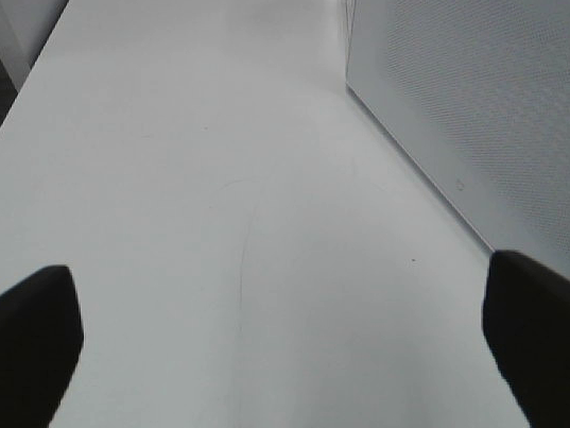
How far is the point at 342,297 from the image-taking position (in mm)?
411

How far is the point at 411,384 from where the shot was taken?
0.37 m

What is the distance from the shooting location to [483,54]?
0.35 metres

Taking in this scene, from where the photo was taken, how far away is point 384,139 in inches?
20.27

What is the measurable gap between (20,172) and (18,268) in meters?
0.11

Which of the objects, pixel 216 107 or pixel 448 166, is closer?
pixel 448 166

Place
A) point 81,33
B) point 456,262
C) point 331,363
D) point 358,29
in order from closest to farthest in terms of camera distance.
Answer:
point 331,363 → point 456,262 → point 358,29 → point 81,33

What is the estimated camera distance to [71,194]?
0.47 m

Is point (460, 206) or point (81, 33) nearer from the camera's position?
point (460, 206)

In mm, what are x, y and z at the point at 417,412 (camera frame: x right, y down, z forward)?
(89, 132, 361)

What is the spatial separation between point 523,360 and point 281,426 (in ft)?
0.90

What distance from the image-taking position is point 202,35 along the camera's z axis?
2.039 ft

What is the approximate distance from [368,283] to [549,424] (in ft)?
1.04

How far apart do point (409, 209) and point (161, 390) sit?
24.9cm

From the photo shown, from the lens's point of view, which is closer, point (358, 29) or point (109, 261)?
point (109, 261)

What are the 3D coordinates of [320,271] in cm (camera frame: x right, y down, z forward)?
(2.8, 4.6, 42.6)

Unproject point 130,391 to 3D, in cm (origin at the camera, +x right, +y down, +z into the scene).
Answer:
(-10.6, 12.1, 36.9)

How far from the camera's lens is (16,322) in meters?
0.09

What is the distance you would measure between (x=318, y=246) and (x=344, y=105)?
0.588 feet

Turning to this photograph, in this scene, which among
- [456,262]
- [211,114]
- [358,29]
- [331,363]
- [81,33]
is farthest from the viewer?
[81,33]

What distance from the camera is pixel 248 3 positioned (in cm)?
66.2

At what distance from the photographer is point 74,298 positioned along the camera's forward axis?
12.1 cm

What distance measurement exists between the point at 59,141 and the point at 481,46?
39.2 cm
